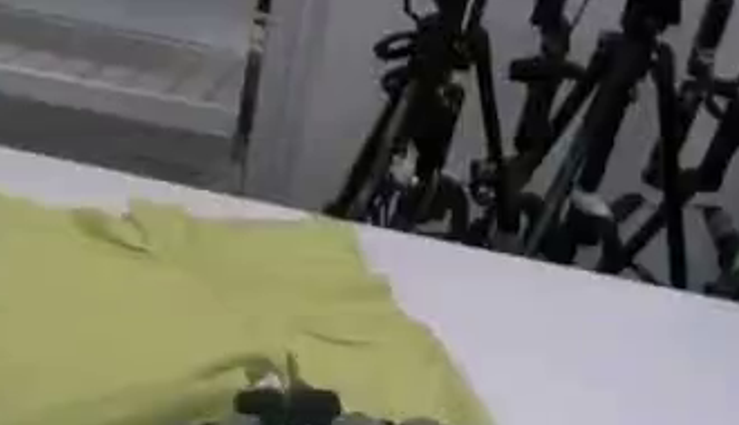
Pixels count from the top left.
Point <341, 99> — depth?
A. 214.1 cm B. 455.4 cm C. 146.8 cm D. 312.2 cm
C.

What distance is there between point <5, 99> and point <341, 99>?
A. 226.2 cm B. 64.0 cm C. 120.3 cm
B.

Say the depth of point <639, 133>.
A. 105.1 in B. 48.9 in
B.

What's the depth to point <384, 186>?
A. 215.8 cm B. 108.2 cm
B.

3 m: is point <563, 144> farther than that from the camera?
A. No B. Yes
A.

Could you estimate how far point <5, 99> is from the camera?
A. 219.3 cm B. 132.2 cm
B.

